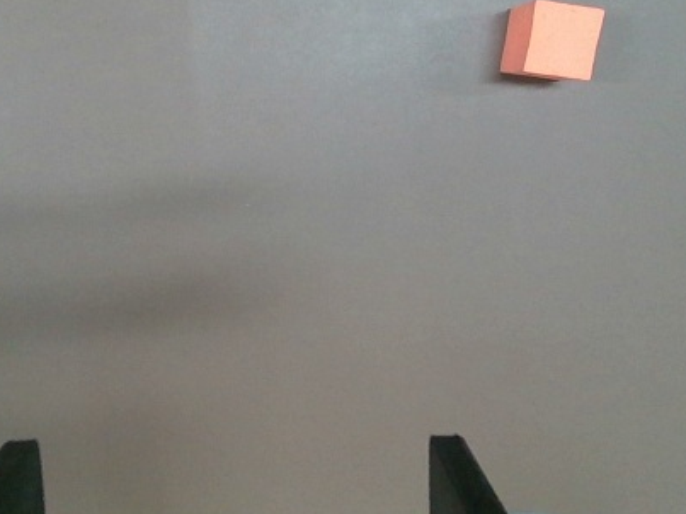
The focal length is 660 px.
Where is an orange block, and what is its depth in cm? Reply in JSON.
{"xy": [554, 34], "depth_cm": 56.8}
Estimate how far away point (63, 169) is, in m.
0.638
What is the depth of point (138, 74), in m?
0.620
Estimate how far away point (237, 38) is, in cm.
61.2
